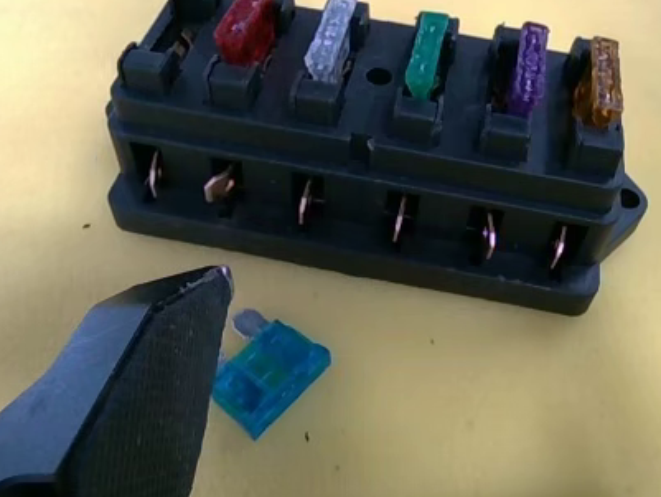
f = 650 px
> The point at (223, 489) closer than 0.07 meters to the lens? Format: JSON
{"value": false}
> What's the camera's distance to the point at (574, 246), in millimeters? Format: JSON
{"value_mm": 119}
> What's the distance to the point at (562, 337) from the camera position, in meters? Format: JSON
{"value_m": 0.124}
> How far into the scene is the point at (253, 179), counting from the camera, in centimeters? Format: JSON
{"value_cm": 12.4}
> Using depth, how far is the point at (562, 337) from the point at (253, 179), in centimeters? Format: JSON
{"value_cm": 6.8}
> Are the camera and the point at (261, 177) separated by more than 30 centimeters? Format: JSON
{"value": false}
